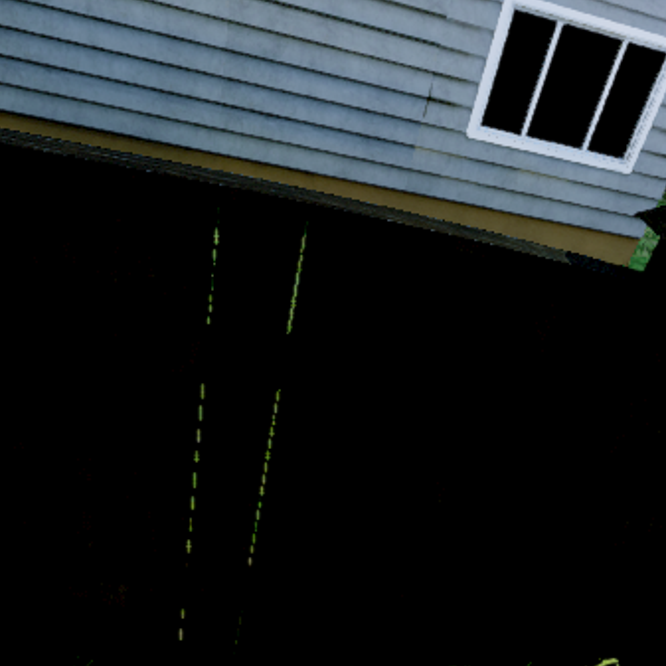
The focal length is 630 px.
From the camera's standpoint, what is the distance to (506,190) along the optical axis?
23.0 ft

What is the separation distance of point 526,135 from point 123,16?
13.4 ft

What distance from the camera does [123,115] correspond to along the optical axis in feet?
21.7

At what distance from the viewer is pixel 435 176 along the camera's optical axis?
6936 mm

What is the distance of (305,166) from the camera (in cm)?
687

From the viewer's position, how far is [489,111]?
662 centimetres

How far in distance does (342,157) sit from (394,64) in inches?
41.8

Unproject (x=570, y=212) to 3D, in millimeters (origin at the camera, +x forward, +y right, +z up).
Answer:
(7152, 2824, 1415)

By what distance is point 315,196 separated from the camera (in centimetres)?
159

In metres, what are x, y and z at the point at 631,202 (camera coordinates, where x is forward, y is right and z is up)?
(7.09, 3.55, 1.54)

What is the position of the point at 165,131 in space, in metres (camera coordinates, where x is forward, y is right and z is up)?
(6.69, -1.61, 2.01)

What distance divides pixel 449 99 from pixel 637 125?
7.06 feet

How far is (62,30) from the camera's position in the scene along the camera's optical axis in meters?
6.23

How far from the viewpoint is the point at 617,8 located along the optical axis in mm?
6044

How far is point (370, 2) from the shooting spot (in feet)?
19.9
